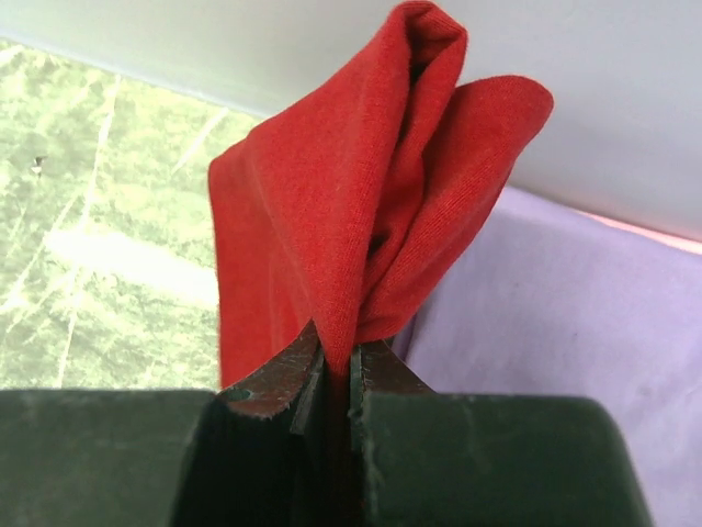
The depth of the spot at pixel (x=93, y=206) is 13.2 inches.
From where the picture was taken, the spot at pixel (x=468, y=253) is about 11.7 inches away.
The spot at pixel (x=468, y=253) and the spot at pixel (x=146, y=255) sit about 9.6 inches from each other.
